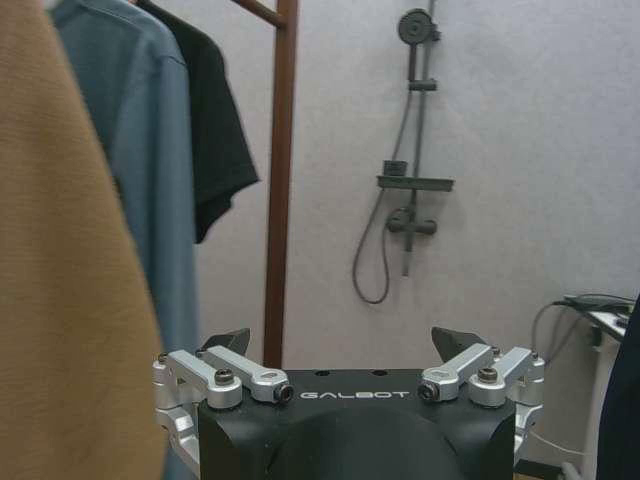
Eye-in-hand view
The z-distance from the camera to the point at (x=223, y=277) is 6.0 ft.
The additional distance from the camera to the point at (x=489, y=150), beyond the point at (x=168, y=128), is 3.7 ft.
The actual distance between the point at (x=352, y=312) and the point at (x=489, y=150) is close to 2.8 ft.
In camera coordinates, the point at (x=352, y=312) has a depth of 5.5 ft.
